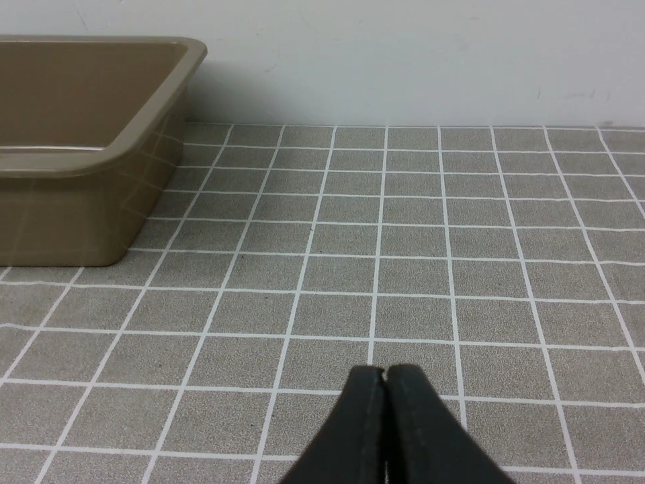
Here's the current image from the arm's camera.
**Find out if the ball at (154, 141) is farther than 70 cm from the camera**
ball not visible

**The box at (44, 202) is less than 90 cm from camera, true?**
yep

